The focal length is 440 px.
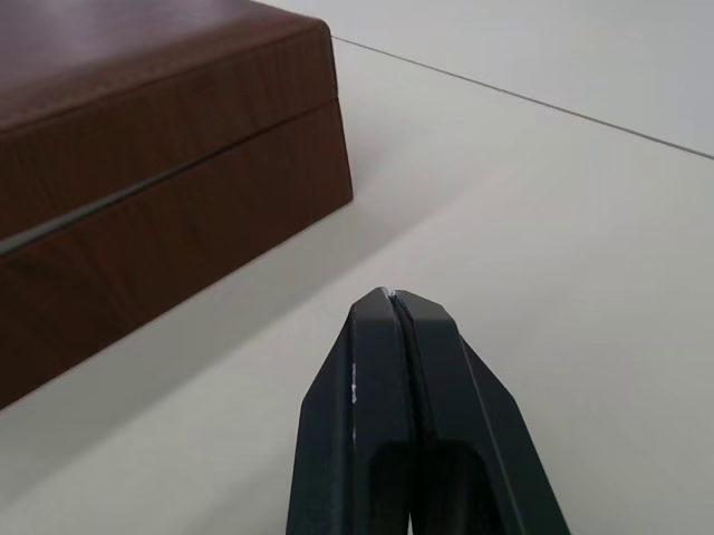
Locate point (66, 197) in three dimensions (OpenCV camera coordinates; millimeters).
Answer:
(-85, -20, 128)

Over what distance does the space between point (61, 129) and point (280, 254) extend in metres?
0.087

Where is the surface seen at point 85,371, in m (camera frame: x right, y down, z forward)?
(-0.097, 0.039, 0.156)

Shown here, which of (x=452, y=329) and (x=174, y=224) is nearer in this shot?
(x=452, y=329)

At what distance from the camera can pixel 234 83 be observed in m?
0.141

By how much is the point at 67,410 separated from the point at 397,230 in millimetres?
137

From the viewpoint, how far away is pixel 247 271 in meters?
0.178

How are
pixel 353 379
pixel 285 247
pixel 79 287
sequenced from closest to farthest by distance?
1. pixel 353 379
2. pixel 79 287
3. pixel 285 247

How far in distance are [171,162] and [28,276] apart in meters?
0.056

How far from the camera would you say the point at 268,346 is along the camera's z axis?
153 mm

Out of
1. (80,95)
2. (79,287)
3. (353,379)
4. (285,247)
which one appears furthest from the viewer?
(285,247)

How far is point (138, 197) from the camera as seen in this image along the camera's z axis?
140 millimetres

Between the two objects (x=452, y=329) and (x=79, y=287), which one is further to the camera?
(x=79, y=287)

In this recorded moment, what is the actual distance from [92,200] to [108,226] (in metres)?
0.010

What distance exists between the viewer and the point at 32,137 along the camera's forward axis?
4.54 inches

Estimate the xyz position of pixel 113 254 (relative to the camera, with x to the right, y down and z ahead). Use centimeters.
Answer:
(-8.1, -0.3, 14.5)

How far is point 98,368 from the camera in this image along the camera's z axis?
15.6 cm

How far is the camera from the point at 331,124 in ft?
0.554

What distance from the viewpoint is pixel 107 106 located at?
12.3cm

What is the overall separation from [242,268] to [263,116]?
2.43 inches

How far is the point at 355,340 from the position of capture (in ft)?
0.225

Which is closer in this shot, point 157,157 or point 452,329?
point 452,329

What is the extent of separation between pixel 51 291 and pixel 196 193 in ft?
0.183
